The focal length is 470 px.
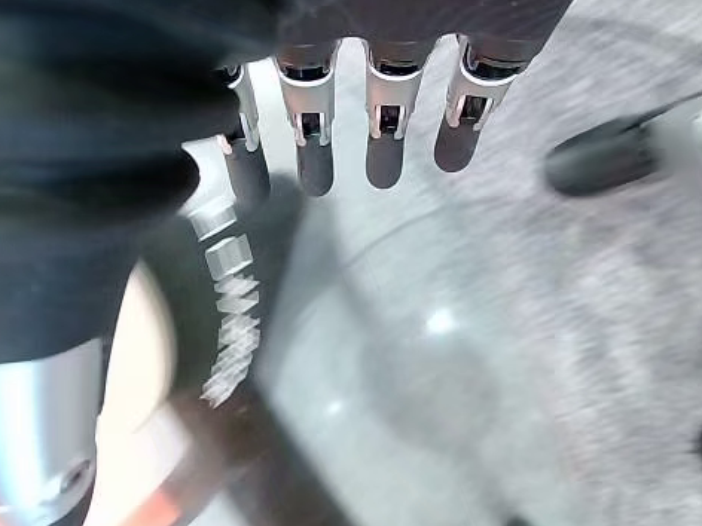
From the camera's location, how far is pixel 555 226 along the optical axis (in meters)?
0.606

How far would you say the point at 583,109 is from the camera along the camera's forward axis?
1.872 ft

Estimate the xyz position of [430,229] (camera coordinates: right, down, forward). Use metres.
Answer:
(0.112, -0.046, 0.674)

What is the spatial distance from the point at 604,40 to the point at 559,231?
0.705 ft

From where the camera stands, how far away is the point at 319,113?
14.4 cm

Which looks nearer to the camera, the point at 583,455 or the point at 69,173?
the point at 69,173

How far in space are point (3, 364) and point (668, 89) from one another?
64.6 cm

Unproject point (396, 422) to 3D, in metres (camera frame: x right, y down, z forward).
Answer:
(0.074, 0.263, 0.761)

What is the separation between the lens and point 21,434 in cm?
5.8

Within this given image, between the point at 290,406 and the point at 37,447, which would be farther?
the point at 290,406

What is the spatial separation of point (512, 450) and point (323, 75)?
27.36 inches

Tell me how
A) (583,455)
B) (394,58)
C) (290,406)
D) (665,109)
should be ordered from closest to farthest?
(394,58) → (665,109) → (583,455) → (290,406)

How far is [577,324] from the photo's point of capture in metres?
0.618

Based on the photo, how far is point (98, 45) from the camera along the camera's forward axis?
1.68 inches

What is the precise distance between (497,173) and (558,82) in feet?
0.392

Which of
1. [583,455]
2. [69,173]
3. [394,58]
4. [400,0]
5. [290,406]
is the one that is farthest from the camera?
[290,406]

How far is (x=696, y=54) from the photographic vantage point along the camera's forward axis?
51.9 centimetres

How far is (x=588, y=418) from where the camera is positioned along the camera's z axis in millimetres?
637

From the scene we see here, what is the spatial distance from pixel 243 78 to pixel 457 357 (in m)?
0.649

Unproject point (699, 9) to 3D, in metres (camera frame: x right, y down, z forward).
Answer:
(0.362, -0.262, 0.516)

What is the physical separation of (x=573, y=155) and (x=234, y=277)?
16.95 inches

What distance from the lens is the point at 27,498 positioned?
0.214 ft
